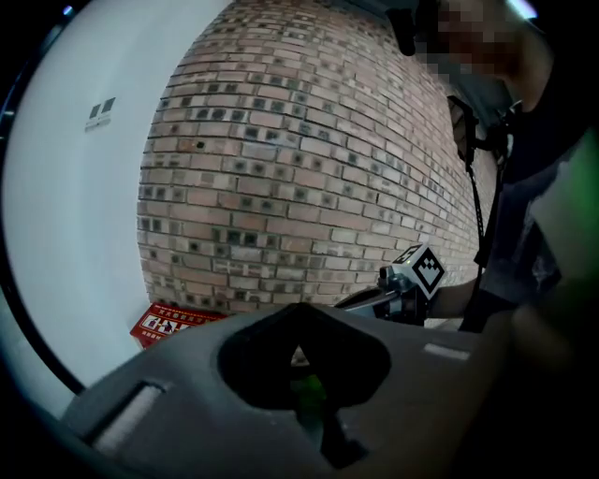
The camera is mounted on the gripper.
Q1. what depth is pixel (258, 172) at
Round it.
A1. About 44 cm

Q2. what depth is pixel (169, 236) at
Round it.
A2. About 42 cm

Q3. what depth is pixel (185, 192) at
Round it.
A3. About 40 cm

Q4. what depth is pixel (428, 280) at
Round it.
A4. About 16 cm

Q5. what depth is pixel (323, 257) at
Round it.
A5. About 56 cm

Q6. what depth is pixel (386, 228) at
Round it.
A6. About 59 cm

